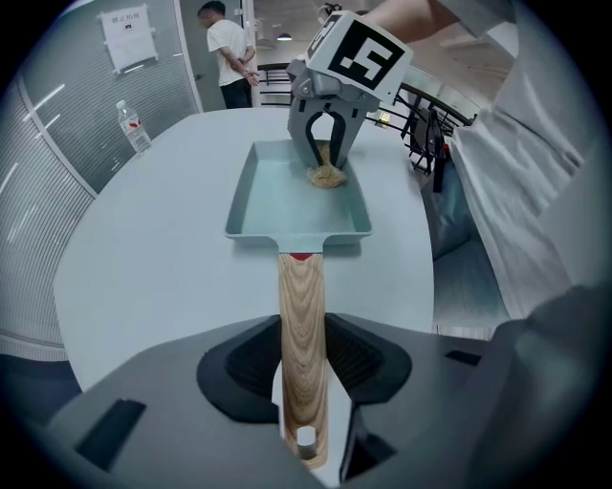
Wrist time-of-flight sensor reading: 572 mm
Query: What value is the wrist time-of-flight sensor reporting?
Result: The wrist time-of-flight sensor is reporting 572 mm.
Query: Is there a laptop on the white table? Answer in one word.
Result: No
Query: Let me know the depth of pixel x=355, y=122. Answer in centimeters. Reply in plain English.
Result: The depth is 14.9 centimeters.
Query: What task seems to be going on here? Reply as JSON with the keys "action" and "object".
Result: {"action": "scrubbing", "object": "pan"}
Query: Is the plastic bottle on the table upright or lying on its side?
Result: The bottle is standing upright.
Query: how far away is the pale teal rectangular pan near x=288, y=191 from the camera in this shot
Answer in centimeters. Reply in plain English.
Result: 21.3 centimeters.
